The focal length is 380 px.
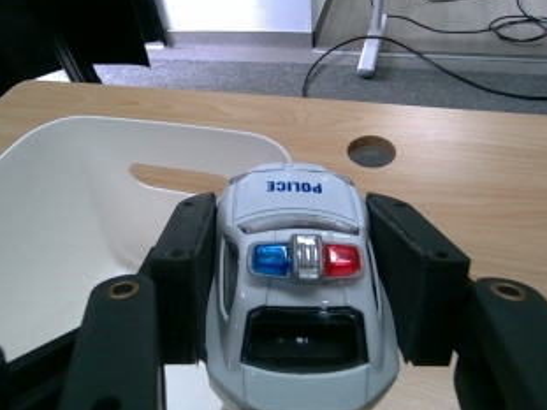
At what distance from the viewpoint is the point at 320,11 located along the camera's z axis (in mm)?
1823

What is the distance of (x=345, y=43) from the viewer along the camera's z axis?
1.73 m

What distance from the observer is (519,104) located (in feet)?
4.55

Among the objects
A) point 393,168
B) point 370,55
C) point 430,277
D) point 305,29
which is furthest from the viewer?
point 305,29

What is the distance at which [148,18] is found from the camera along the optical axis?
1.81m

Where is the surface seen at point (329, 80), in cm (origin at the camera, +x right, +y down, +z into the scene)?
(23.2, -51.9, 159.2)

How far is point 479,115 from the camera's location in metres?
0.43

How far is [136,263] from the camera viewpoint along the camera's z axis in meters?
0.33

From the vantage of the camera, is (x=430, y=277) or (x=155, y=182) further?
(x=155, y=182)

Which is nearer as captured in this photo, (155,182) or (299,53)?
(155,182)

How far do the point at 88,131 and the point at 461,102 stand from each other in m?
1.47

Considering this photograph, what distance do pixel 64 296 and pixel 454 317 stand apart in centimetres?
29.2

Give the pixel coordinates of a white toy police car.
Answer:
(296,273)

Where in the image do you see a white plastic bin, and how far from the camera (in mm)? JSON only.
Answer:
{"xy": [44, 220], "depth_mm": 256}

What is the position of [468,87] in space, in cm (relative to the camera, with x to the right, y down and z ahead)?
(74.3, -45.0, 147.9)

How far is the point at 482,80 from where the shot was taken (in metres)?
1.50

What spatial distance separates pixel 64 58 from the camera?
1.40 metres

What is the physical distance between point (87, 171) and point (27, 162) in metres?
0.04

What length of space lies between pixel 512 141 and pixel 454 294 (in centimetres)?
39.7
